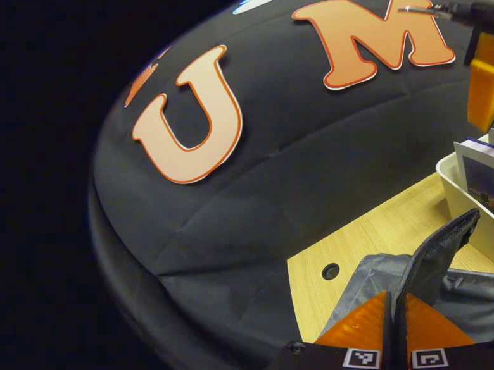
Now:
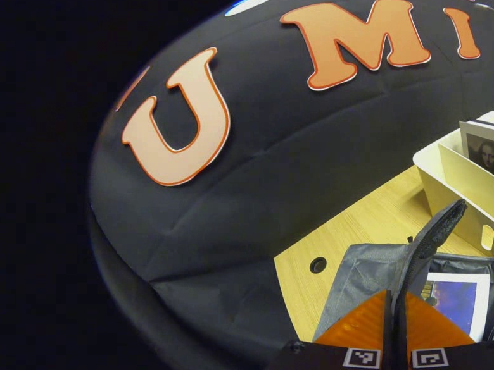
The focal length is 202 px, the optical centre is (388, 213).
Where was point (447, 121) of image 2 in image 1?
[474, 126]
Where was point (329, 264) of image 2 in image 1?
[342, 271]
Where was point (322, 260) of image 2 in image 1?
[335, 266]
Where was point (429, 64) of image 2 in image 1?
[454, 64]
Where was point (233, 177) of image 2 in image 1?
[246, 178]
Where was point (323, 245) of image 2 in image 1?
[338, 251]
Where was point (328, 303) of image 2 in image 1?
[337, 310]
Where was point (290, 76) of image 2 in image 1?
[305, 75]
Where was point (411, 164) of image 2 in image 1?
[433, 171]
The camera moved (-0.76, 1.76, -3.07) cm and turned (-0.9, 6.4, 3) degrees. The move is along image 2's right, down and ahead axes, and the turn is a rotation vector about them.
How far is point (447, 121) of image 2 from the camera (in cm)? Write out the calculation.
In image 1: (474, 126)
Lens distortion: too large to triangulate
Estimated depth ≈ 62.4 cm
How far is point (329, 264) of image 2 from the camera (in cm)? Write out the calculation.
In image 1: (342, 271)
Lens distortion: too large to triangulate
Estimated depth ≈ 54.2 cm
